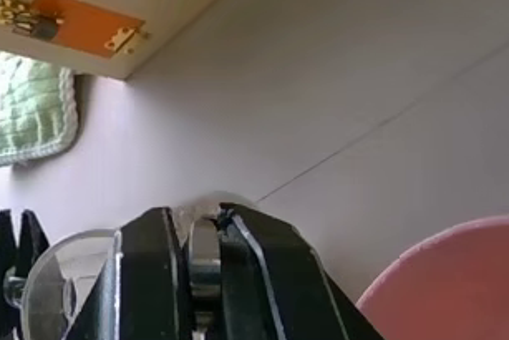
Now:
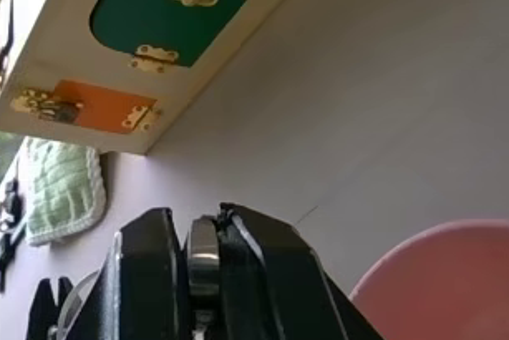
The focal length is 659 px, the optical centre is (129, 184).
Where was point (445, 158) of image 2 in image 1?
[485, 126]
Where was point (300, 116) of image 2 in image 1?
[313, 58]
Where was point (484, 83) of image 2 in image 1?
out of view
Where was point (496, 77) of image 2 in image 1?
out of view
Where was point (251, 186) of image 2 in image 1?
[246, 129]
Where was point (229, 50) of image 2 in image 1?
out of view
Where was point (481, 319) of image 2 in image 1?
out of view
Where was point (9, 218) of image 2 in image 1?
out of view
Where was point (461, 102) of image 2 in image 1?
out of view
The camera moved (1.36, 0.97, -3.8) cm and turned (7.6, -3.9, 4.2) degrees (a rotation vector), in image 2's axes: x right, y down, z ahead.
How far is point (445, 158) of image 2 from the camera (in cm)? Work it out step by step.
Same point in image 1: (485, 126)
Lens distortion: small
Corrected for the turn = (485, 126) rotated by (-7.6, 3.9, -4.2) degrees = (541, 184)
Parallax in x = 541 - 445 = 96 px
Pixels from centre = 541 - 129 = 412 px
Depth = (focal length * move right - pixels from centre * move ahead) / parallax = (659 * 1.36 - 412 * (-3.8)) / 96 = (896.24 - (-1565.6)) / 96 = 2461.84 / 96 = 25.6 cm
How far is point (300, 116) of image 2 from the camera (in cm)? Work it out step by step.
Same point in image 1: (313, 58)
Lens distortion: small
Corrected for the turn = (313, 58) rotated by (-7.6, 3.9, -4.2) degrees = (352, 130)
Parallax in x = 352 - 300 = 52 px
Pixels from centre = 352 - 129 = 223 px
Depth = (focal length * move right - pixels from centre * move ahead) / parallax = (659 * 1.36 - 223 * (-3.8)) / 52 = (896.24 - (-847.4)) / 52 = 1743.64 / 52 = 33.5 cm
